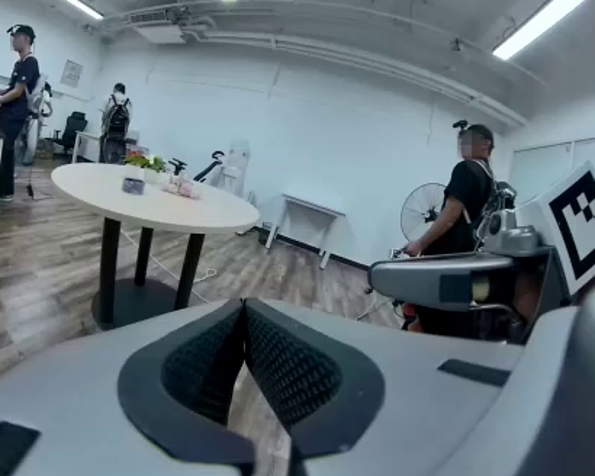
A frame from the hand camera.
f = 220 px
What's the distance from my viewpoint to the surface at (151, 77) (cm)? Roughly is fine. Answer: The surface at (151, 77) sits about 309 centimeters away.
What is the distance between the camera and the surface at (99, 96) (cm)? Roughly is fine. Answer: Estimated at 318 centimeters.
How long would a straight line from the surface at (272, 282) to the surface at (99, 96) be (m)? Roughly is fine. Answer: About 5.88 meters apart.
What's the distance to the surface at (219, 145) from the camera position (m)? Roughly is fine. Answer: Approximately 3.31 meters.
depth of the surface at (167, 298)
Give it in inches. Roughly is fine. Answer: Depth: 52 inches.
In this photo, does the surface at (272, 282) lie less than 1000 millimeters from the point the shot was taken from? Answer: No
